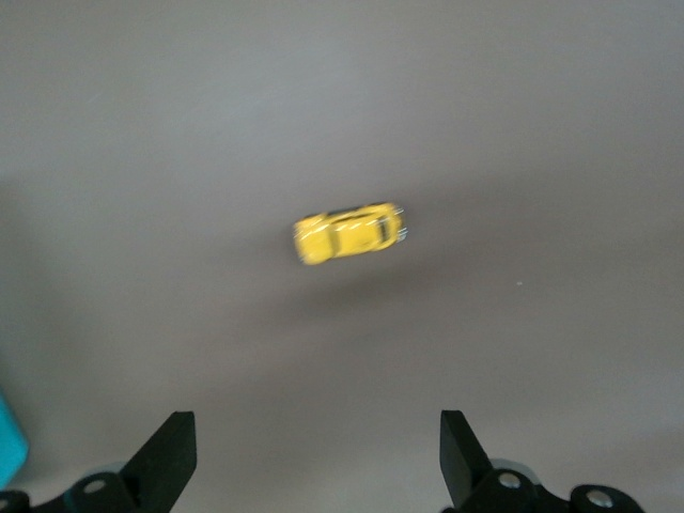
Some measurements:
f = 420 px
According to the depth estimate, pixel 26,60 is 371 millimetres from the camera.
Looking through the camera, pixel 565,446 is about 534 millimetres away.
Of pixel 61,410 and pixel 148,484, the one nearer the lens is pixel 148,484.
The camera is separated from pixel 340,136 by 409 millimetres.
